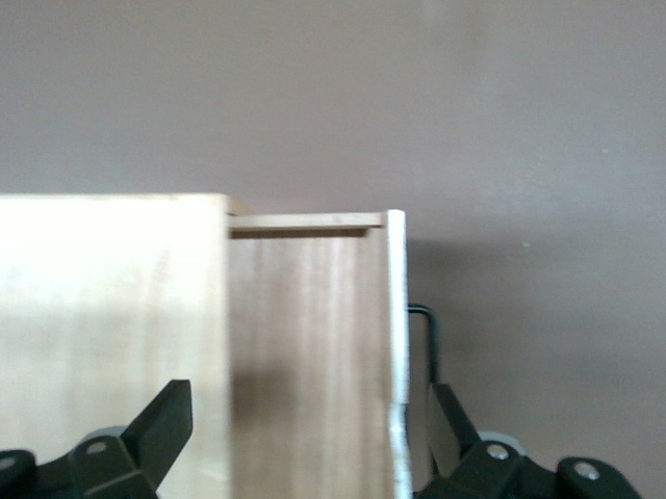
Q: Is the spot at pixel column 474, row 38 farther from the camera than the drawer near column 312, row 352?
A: yep
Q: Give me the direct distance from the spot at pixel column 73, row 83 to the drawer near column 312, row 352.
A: approx. 42.6 centimetres
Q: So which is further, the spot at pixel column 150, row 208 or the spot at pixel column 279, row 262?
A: the spot at pixel column 279, row 262
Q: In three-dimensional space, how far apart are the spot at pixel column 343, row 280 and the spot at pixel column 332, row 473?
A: approx. 16.8 centimetres
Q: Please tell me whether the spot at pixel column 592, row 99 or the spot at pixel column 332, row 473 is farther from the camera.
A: the spot at pixel column 592, row 99
